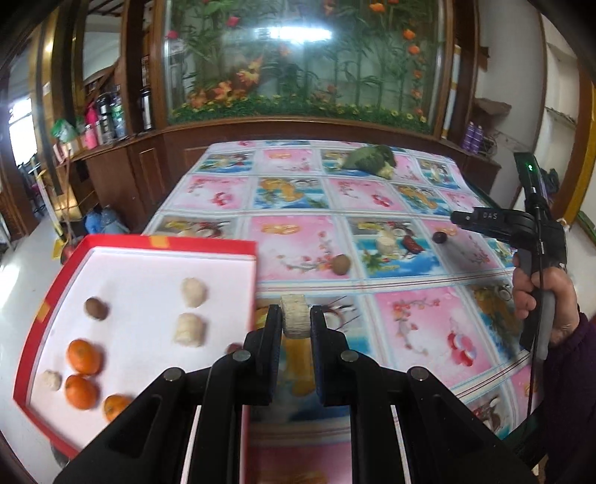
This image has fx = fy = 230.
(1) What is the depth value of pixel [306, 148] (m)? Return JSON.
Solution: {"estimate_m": 0.559}
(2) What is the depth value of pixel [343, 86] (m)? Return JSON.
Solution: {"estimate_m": 1.086}
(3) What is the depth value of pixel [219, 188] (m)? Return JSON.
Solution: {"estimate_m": 0.407}
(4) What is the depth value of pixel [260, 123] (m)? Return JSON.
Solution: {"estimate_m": 1.122}
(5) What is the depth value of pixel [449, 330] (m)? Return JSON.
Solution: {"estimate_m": 0.201}
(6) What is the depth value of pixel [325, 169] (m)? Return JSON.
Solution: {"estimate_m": 0.503}
